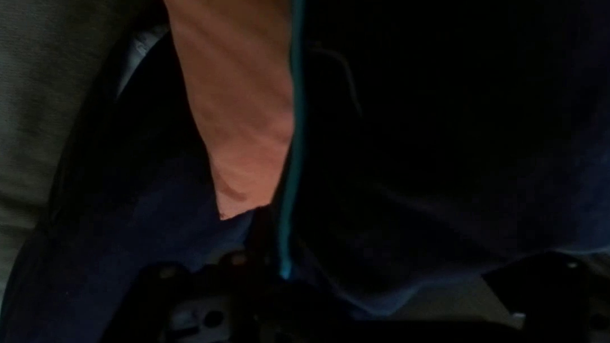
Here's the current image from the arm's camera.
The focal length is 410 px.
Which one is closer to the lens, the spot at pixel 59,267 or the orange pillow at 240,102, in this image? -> the orange pillow at 240,102
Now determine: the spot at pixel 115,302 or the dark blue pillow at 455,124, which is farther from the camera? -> the spot at pixel 115,302
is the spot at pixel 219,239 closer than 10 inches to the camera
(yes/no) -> no
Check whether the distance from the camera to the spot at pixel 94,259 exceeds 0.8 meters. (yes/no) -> no
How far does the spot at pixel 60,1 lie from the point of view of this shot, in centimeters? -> about 34.5 centimeters
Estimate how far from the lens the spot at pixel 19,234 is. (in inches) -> about 17.9 inches
